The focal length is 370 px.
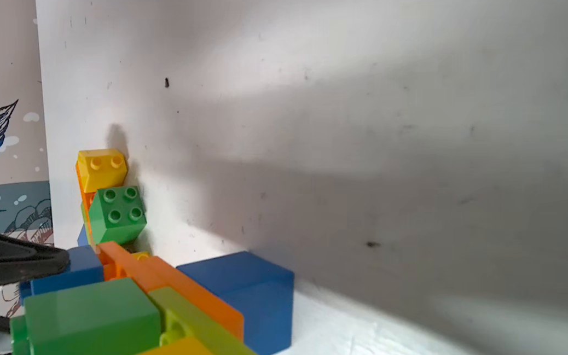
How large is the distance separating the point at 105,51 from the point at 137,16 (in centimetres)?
7.2

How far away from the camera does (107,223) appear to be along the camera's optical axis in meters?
0.240

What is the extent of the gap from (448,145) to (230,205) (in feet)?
0.320

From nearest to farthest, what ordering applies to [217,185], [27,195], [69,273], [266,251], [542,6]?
[542,6] < [69,273] < [266,251] < [217,185] < [27,195]

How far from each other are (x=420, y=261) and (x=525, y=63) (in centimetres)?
5.1

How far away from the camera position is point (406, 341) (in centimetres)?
12.1

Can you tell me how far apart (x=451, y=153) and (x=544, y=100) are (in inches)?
0.80

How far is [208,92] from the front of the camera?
0.603ft

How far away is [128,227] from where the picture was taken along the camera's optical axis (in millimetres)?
250

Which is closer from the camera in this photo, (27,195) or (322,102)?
(322,102)

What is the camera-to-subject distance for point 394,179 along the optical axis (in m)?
0.120

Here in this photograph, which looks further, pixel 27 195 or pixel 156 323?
pixel 27 195

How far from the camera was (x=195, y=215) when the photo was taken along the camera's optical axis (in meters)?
0.201

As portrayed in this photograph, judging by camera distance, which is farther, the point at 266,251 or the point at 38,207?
the point at 38,207

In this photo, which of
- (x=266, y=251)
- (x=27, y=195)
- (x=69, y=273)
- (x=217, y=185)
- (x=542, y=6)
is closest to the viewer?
(x=542, y=6)

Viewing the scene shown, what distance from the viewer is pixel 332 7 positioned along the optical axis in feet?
0.431

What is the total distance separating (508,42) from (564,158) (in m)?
0.026

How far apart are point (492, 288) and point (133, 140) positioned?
23.0 cm

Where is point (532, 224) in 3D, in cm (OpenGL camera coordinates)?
(5.3, -1.0, -9.8)

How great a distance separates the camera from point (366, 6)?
0.123 meters

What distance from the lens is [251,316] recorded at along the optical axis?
13.6 cm

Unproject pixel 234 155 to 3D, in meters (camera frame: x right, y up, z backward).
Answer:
(-0.024, 0.009, -0.172)

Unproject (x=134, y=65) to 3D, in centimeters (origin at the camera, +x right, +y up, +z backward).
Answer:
(-10.7, 7.5, -25.1)
